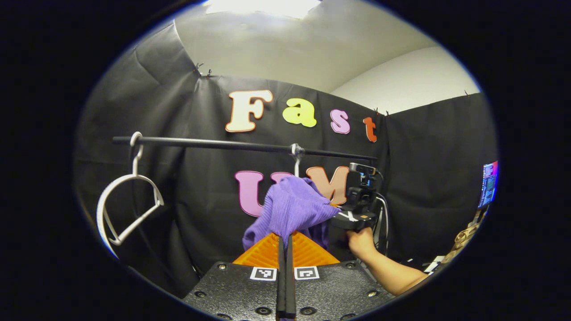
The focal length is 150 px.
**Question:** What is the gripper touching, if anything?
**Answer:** The gripper appears to be touching the purple fabric.

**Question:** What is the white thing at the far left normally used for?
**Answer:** Hanging up clothes

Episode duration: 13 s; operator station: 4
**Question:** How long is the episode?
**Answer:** The episode lasts 13 s.

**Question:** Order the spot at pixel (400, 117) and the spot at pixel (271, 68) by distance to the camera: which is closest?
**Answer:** spot at pixel (400, 117)

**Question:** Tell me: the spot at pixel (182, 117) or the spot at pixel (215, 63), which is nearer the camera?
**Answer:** spot at pixel (182, 117)

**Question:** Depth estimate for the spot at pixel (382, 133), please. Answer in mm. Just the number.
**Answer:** 985

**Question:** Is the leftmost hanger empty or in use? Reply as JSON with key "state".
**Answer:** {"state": "empty"}

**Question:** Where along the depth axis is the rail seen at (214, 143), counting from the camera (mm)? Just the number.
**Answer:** 247

